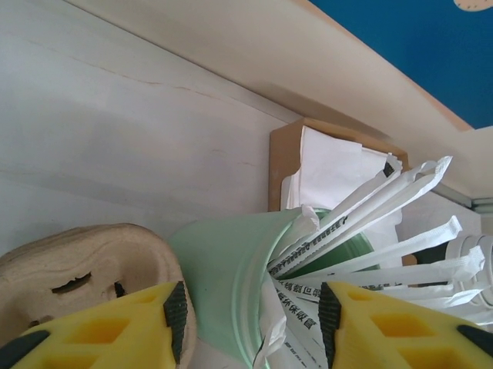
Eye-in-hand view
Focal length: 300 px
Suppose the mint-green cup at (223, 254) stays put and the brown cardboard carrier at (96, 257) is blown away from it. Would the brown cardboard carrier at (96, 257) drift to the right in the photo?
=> no
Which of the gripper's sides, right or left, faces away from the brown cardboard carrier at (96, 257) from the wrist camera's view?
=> right
